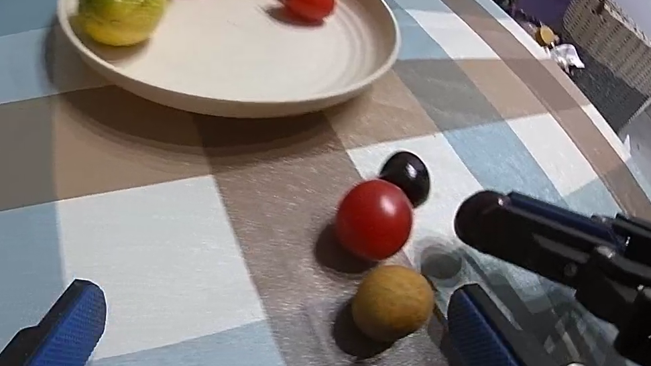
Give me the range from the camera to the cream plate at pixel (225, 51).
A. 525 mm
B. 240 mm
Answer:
B
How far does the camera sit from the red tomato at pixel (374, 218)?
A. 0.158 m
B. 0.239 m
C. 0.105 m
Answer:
A
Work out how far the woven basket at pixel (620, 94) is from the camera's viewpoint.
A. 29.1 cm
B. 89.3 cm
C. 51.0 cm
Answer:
B
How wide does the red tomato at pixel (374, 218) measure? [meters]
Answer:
0.031 m
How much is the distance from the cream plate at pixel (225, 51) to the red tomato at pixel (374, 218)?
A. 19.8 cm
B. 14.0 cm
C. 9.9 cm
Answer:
B
